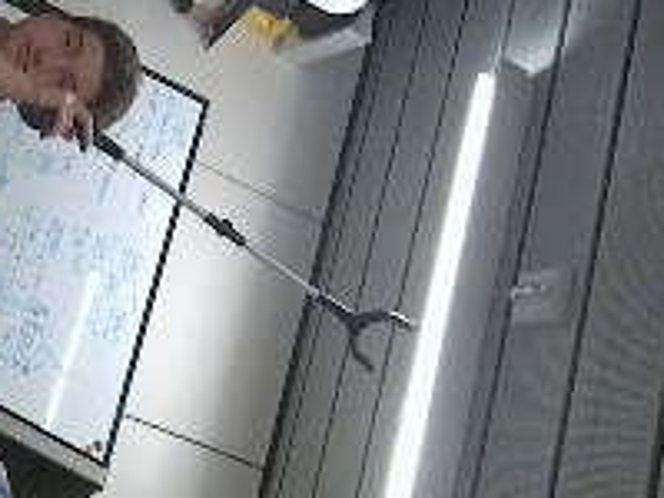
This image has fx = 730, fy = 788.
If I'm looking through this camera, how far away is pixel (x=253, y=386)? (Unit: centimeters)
249 cm

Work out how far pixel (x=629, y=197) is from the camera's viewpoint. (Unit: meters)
1.90 m

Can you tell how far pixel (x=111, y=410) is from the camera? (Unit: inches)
78 in

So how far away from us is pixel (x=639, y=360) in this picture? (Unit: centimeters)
172 cm

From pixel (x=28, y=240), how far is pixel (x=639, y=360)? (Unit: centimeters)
138 cm

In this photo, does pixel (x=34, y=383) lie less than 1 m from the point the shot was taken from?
No

